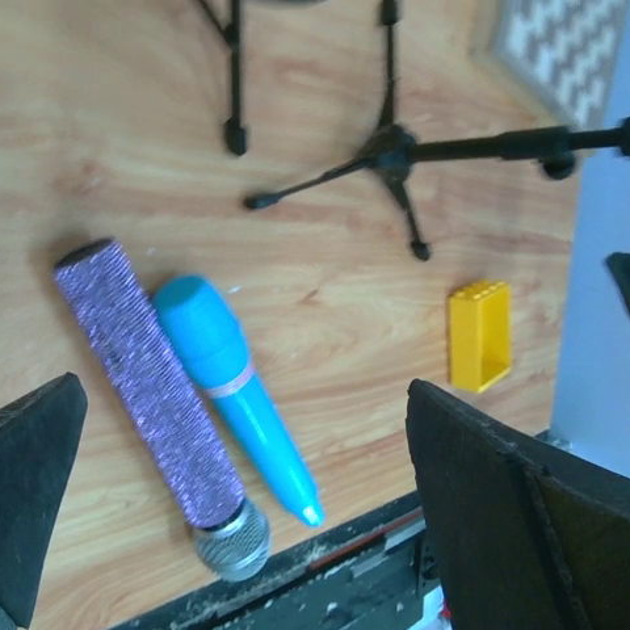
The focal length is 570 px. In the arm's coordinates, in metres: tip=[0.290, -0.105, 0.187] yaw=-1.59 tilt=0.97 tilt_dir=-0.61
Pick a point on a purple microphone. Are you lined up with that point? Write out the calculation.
Purple microphone: at (99, 285)
Spot straight below the gripper: (13, 314)
Error right in the picture ≈ 0.032 m
Error up in the picture ≈ 0.016 m
Picture right, in the arm's axes = (cos(yaw), sin(yaw)) = (cos(-1.59), sin(-1.59)) = (-0.019, -1.000)
Picture up, in the arm's axes = (-sin(yaw), cos(yaw)) = (1.000, -0.019)
Move = error right × picture right + error up × picture up = 0.032 × (-0.019, -1.000) + 0.016 × (1.000, -0.019) = (0.015, -0.032) m
Goal = tip + move = (0.290, -0.105) + (0.015, -0.032) = (0.305, -0.137) m
Distance to move = √(0.015² + (-0.032)²) = 0.035 m
Lined up (within 0.02 m)? 0.035 ≥ 0.02, so no
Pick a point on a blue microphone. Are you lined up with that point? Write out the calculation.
Blue microphone: at (200, 322)
Spot straight below the gripper: (13, 314)
Error right in the picture ≈ 0.089 m
Error up in the picture ≈ -0.006 m
Picture right, in the arm's axes = (cos(yaw), sin(yaw)) = (cos(-1.59), sin(-1.59)) = (-0.019, -1.000)
Picture up, in the arm's axes = (-sin(yaw), cos(yaw)) = (1.000, -0.019)
Move = error right × picture right + error up × picture up = 0.089 × (-0.019, -1.000) + (-0.006) × (1.000, -0.019) = (-0.008, -0.089) m
Goal = tip + move = (0.290, -0.105) + (-0.008, -0.089) = (0.282, -0.194) m
Distance to move = √((-0.008)² + (-0.089)²) = 0.089 m
Lined up (within 0.02 m)? 0.089 ≥ 0.02, so no
